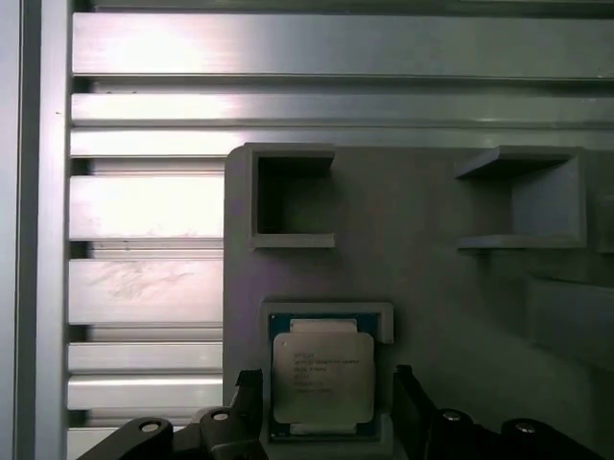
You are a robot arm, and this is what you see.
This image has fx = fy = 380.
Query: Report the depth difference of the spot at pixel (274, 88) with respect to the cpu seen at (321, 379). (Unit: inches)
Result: 1.0 inches
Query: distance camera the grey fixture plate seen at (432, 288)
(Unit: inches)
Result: 7.0 inches
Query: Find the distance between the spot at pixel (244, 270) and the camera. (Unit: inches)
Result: 6.9 inches
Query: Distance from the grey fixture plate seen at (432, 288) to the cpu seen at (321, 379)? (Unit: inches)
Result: 2.6 inches
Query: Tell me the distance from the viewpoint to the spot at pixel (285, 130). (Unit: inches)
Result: 7.3 inches
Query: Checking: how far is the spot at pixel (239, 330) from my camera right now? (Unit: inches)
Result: 6.8 inches
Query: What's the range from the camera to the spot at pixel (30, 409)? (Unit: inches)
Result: 7.0 inches
